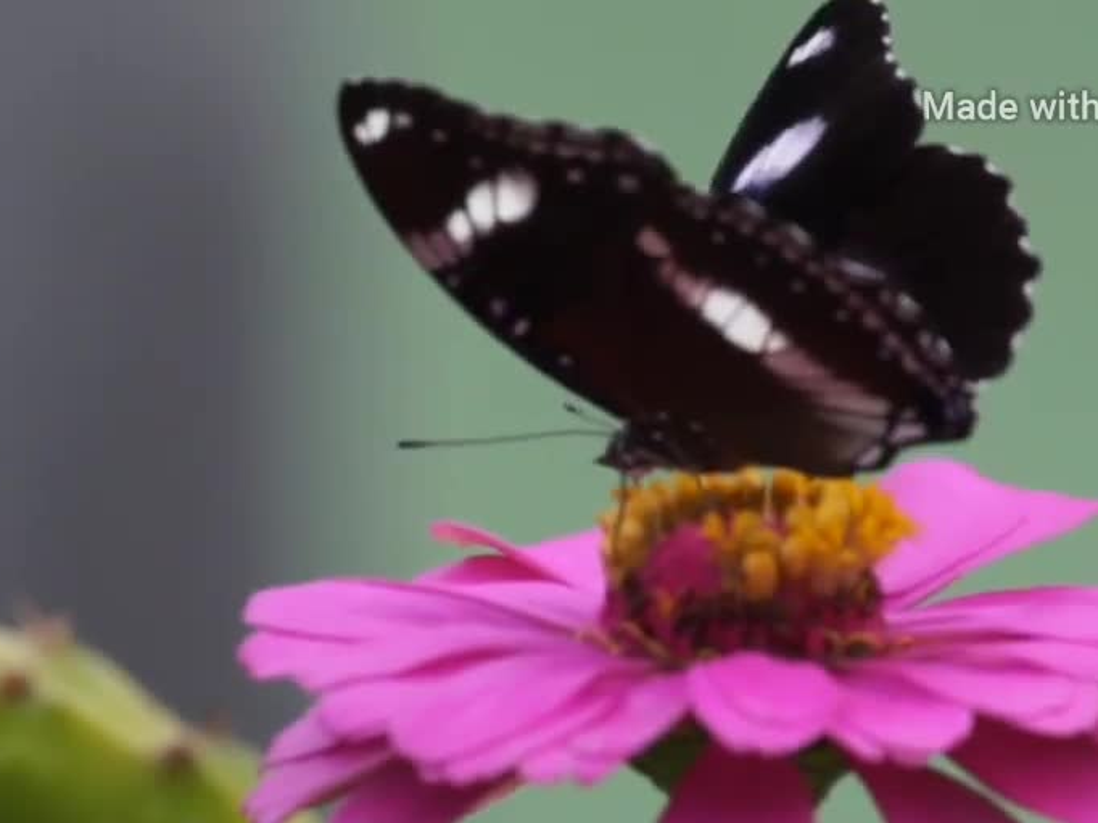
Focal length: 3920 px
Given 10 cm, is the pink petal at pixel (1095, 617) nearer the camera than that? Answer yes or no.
No

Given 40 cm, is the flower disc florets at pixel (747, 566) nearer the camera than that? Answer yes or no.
Yes

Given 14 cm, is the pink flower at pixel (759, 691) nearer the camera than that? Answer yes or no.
No

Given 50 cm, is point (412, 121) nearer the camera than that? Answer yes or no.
Yes

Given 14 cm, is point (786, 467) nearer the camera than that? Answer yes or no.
No

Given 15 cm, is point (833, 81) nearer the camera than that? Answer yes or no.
No

